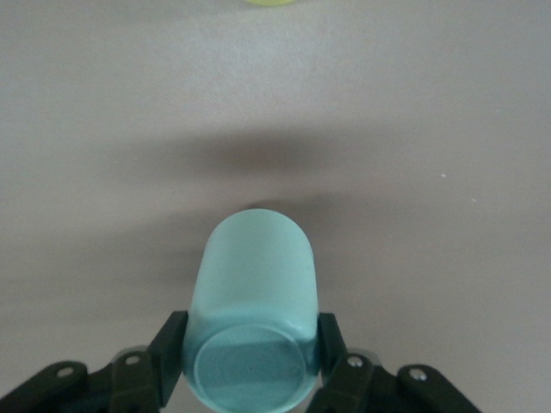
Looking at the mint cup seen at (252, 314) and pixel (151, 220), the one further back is pixel (151, 220).
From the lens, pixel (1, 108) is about 218 mm away.
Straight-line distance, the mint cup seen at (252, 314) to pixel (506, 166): 222 mm.
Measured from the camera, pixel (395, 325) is 280 mm away.
